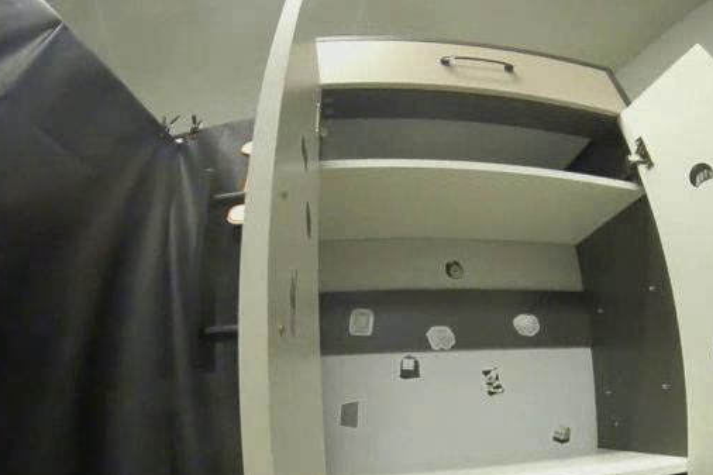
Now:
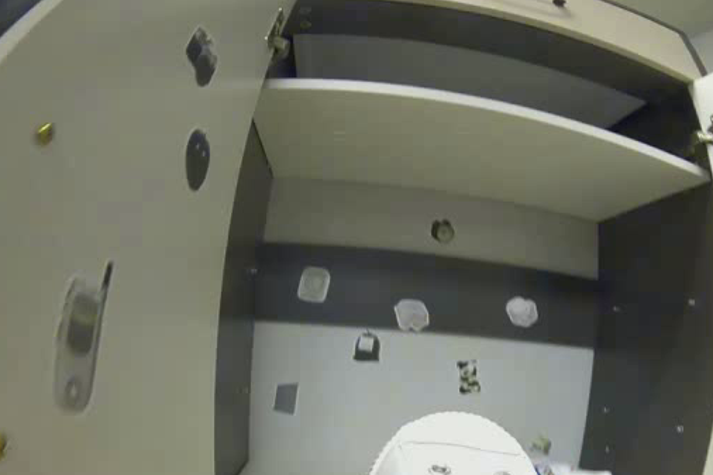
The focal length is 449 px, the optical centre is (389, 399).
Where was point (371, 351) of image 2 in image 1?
[413, 370]
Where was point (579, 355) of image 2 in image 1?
[580, 353]
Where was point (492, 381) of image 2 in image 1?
[513, 383]
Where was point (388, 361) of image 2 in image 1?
[427, 376]
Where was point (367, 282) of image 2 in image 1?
[402, 316]
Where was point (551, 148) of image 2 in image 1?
[523, 192]
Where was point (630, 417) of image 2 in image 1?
[628, 392]
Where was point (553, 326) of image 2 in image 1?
[553, 333]
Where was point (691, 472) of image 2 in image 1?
[680, 417]
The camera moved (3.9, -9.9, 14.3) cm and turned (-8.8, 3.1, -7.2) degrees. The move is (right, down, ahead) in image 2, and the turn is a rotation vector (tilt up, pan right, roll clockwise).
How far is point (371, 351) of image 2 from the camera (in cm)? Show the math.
In image 1: (413, 370)
Lens distortion: small
With the camera's turn undone = (413, 370) rotated by (8.8, -3.1, 7.2) degrees = (397, 302)
Disparity in y = 302 - 351 = -49 px
Pixels from centre = 302 - 399 = -97 px
Depth = (focal length * move down - pixels from centre * move ahead) / disparity = (449 * (-9.9) - (-97) * 14.3) / (-49) = (-4445.1 - (-1387.1)) / (-49) = -3058 / (-49) = 62.4 cm
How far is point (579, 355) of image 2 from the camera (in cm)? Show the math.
In image 1: (580, 353)
Lens distortion: too large to triangulate
Estimated depth: about 68.2 cm
